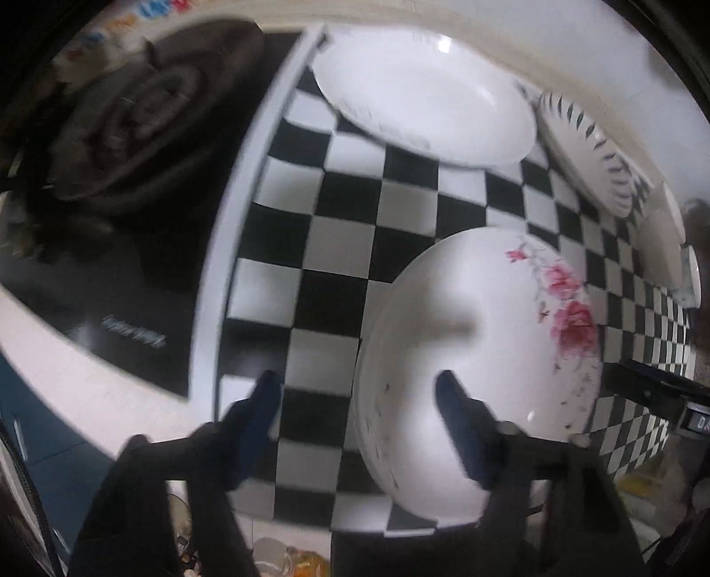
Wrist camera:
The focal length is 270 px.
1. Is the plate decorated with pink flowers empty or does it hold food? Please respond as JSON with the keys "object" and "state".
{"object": "plate decorated with pink flowers", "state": "empty"}
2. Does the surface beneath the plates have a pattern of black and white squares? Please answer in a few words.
Yes, it does.
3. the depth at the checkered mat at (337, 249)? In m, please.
0.199
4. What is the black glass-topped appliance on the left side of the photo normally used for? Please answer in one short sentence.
It is normally used for cooking food.
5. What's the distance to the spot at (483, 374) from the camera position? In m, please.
0.183
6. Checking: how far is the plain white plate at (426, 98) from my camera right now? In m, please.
0.227
